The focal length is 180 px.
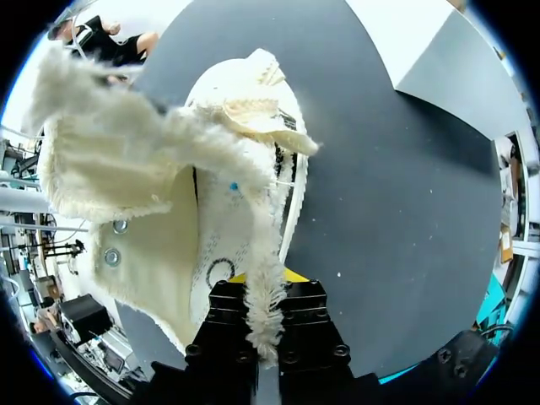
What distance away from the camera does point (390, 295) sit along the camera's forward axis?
5.00 inches

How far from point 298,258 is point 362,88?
7.07 inches

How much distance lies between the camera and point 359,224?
0.135 m

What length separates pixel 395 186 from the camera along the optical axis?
133 mm

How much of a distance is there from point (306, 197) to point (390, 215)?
80 millimetres

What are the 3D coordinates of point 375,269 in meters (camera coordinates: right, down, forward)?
(0.095, 0.063, 0.131)

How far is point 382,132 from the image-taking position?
136 mm

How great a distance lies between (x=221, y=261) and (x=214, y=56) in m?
0.230

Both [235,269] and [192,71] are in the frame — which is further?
[192,71]

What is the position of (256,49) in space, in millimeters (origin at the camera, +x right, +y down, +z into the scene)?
(-16, -177, 154)

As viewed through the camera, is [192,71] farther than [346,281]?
Yes

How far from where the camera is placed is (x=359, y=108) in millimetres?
140

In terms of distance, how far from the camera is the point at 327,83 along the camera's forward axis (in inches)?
5.67

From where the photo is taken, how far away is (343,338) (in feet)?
0.423

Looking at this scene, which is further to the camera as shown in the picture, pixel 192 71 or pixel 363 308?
pixel 192 71

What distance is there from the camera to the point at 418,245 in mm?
127

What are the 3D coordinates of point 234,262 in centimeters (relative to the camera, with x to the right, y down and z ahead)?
(-2.6, 4.8, 12.7)

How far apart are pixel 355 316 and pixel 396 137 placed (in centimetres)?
18.0

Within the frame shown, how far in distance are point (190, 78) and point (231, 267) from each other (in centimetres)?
20.8

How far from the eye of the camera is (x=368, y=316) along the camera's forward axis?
0.420ft

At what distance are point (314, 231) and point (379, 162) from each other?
86 millimetres
